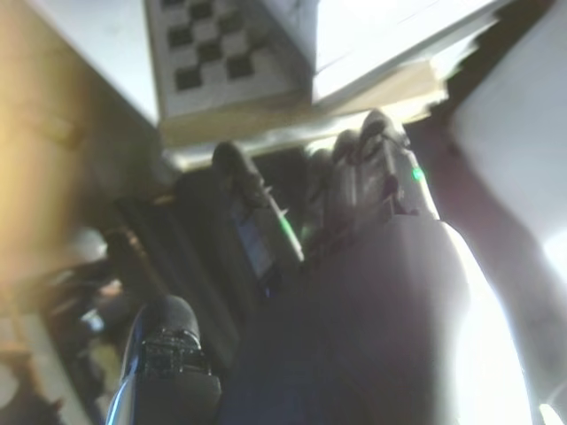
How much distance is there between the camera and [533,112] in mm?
323

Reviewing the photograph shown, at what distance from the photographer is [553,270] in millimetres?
415

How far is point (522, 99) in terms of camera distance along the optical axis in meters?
0.33

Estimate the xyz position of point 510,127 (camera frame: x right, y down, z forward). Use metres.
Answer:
(0.259, -0.124, 0.361)

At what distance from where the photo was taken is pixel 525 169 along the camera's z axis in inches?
14.61

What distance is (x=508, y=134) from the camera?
0.37m

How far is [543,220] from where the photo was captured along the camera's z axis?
383 mm

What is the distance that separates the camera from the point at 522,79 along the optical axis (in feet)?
1.04

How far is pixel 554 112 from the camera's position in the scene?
0.994 feet

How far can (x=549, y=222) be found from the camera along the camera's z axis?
37.7 centimetres
